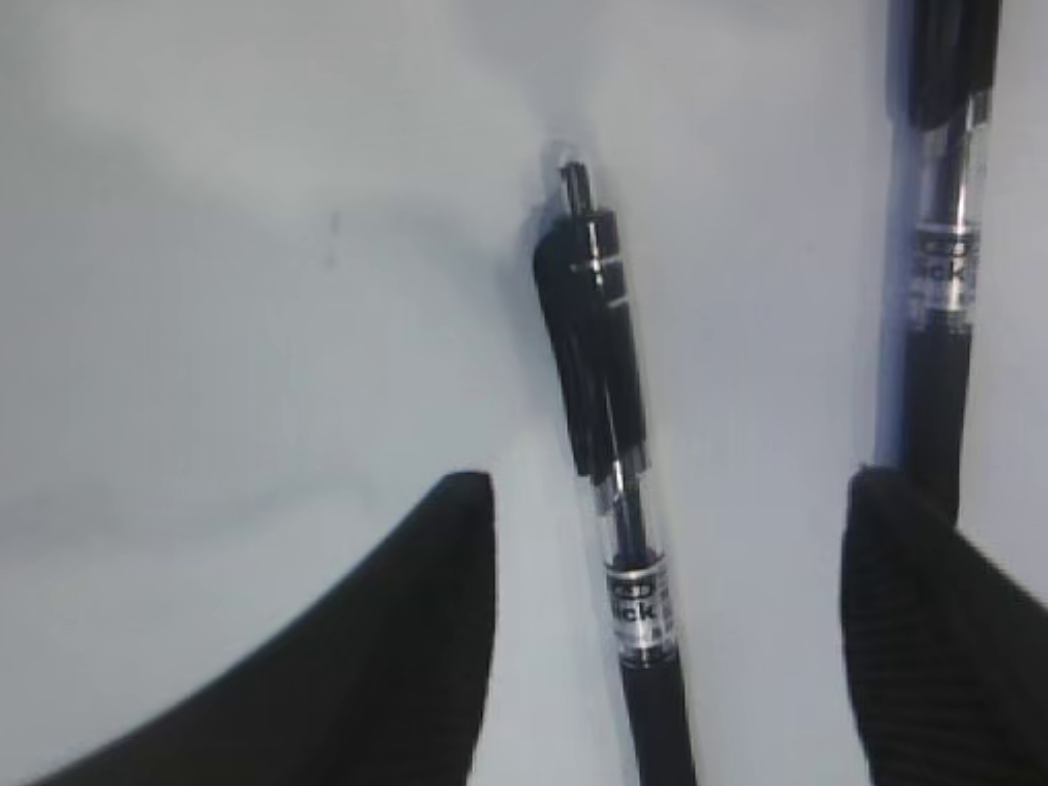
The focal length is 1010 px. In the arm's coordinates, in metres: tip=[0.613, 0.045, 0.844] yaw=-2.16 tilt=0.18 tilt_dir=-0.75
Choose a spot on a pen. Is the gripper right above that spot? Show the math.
Pen: at (576, 258)
Where the gripper would land: (656, 373)
Offset right in the image ≈ -0.014 m
Offset up in the image ≈ 0.023 m
Image right, in the arm's axes = (cos(yaw), sin(yaw)) = (cos(-2.16), sin(-2.16)) = (-0.556, -0.831)
Image up, in the arm's axes = (-sin(yaw), cos(yaw)) = (0.831, -0.556)
Move = offset right · image right + offset up · image up = -0.014 · (-0.556, -0.831) + 0.023 · (0.831, -0.556) = (0.027, -0.001) m
Goal = tip + move = (0.613, 0.045) + (0.027, -0.001) = (0.640, 0.044) m
Distance to move = √(0.027² + (-0.001)²) = 0.027 m
Lined up (within 0.02 m)? 0.027 ≥ 0.02, so no
